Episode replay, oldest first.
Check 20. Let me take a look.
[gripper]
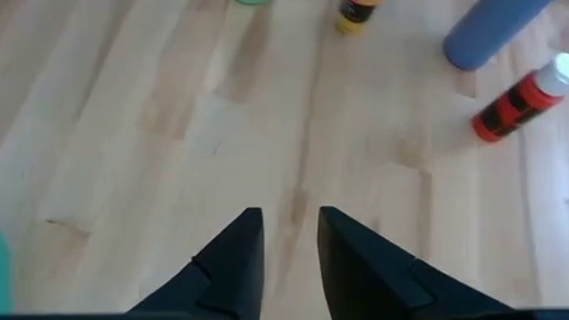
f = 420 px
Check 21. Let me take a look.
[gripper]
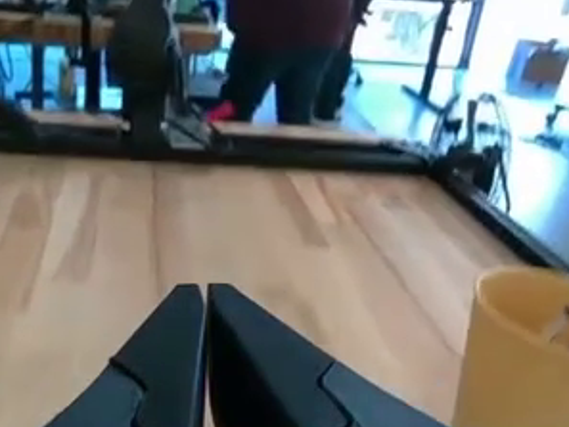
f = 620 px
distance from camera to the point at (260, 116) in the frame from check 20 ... 37.0 centimeters
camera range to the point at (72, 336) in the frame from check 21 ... 42.0 centimeters
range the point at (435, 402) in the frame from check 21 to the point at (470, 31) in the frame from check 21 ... 481.6 centimeters
